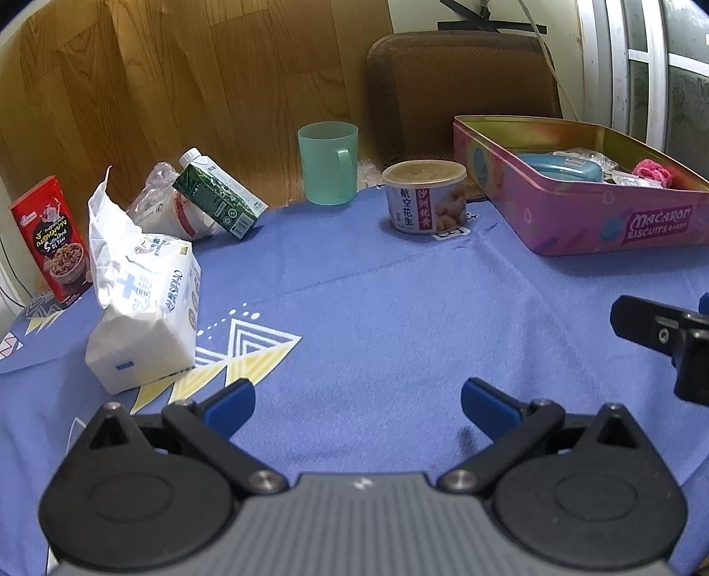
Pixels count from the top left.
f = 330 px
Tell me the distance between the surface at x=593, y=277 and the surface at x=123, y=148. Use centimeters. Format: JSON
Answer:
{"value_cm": 65}
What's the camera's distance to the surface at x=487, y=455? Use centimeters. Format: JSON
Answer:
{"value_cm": 7}
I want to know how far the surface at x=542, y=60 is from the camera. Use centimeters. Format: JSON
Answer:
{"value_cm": 40}
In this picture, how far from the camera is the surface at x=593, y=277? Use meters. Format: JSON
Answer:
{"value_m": 0.22}
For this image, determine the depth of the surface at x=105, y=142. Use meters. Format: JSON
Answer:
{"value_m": 0.37}
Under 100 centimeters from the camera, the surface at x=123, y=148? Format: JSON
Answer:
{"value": true}
